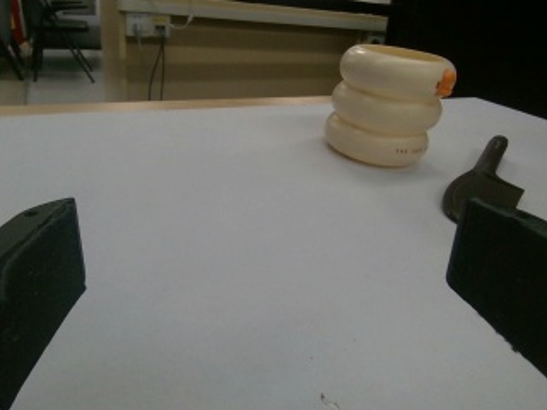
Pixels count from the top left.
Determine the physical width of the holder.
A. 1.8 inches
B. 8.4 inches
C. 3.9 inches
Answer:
C
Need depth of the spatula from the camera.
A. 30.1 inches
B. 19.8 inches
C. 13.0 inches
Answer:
C
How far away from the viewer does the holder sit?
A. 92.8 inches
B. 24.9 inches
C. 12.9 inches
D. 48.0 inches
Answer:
C
